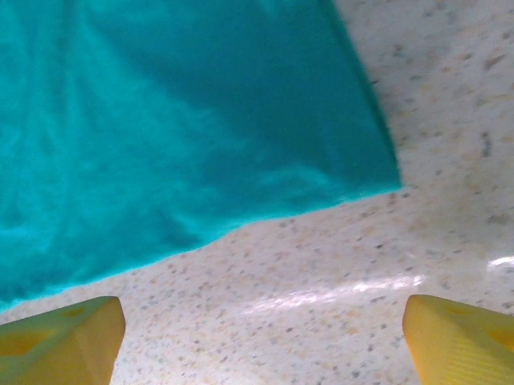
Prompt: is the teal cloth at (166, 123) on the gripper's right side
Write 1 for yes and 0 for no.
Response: 0

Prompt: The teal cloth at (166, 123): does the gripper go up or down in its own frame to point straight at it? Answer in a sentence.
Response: To aim directly at the teal cloth at (166, 123), the end effector must shift, in its own frame, up.

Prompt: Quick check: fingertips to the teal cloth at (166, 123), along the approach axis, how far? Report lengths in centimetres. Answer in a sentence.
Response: In the pointing direction, the distance still to close between the jaws and the teal cloth at (166, 123) is 7.3 centimetres.

